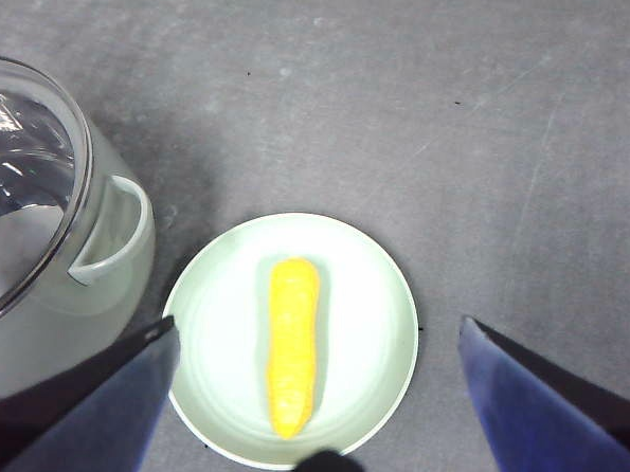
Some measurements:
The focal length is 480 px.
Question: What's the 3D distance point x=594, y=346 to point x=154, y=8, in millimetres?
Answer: 581 millimetres

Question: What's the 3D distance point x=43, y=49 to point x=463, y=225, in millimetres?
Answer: 505 millimetres

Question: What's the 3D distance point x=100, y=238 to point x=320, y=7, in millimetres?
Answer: 396 millimetres

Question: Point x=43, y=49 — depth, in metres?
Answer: 0.552 metres

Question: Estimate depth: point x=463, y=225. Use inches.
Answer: 16.8 inches

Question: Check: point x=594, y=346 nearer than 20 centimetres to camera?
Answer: no

